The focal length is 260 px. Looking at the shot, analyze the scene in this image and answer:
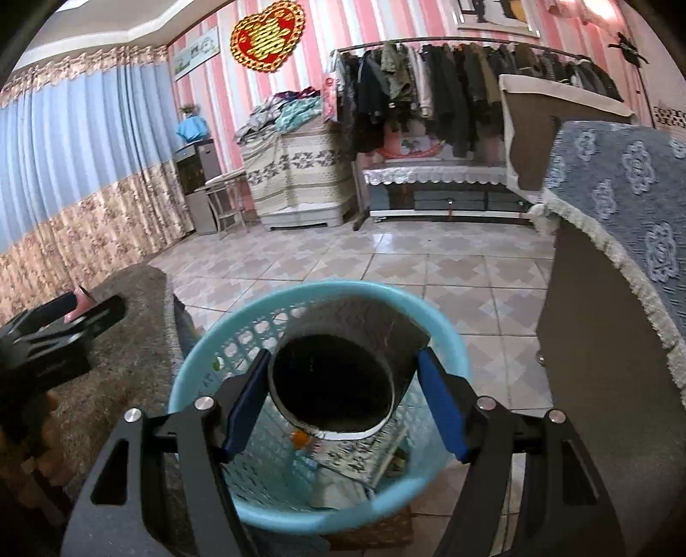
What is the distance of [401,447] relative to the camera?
311mm

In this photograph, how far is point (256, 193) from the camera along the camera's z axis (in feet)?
6.624

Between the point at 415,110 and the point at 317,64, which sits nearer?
the point at 415,110

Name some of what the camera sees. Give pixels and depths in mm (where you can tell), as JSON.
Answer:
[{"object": "clothes rack", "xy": [450, 38]}, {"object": "dark paper cup", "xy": [339, 377], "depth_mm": 107}]

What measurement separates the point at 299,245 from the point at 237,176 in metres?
0.988

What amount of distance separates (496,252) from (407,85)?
3.710 feet

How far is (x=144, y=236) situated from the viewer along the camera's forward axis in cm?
218.9

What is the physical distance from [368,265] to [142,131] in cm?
278.3

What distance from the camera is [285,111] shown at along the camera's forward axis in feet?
5.299

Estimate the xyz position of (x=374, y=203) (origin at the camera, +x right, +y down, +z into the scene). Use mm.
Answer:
(225, -576, 1894)

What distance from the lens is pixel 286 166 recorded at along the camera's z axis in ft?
5.953

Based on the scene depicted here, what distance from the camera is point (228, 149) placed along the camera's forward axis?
2379 mm

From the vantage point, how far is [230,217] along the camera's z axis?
2.572 metres

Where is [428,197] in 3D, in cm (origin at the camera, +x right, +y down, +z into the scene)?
(59.2, -58.2, 171.7)

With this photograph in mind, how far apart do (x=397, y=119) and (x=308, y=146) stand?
2.132 ft

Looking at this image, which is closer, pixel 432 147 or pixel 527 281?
pixel 527 281

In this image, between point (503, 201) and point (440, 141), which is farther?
point (440, 141)

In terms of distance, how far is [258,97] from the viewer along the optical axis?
6.516 feet
